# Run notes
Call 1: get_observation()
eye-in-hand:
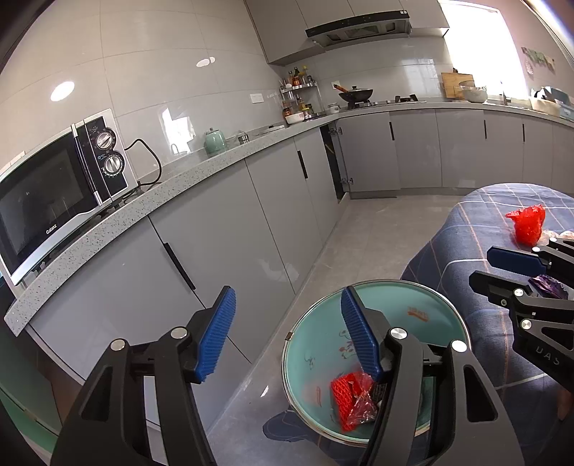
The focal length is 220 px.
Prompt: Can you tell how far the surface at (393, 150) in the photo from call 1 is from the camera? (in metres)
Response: 1.552

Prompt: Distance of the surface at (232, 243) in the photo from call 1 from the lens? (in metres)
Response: 0.687

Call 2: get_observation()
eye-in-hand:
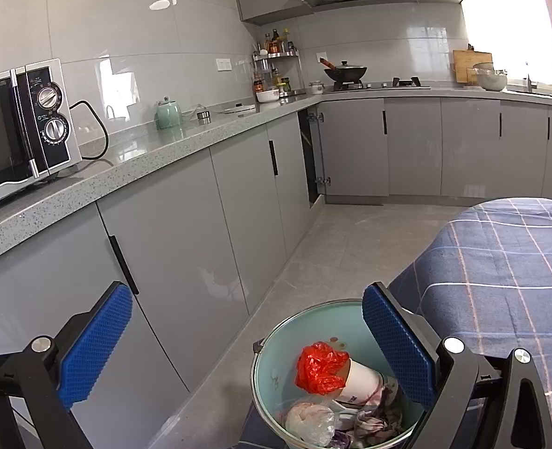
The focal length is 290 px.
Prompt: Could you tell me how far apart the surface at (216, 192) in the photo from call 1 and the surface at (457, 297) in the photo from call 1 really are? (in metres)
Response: 0.626

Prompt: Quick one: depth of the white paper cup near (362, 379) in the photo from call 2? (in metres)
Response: 0.354

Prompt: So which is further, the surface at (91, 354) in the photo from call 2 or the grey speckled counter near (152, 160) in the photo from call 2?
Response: grey speckled counter near (152, 160) in the photo from call 2

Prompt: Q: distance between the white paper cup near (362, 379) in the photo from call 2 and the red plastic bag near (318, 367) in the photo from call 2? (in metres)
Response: 0.071

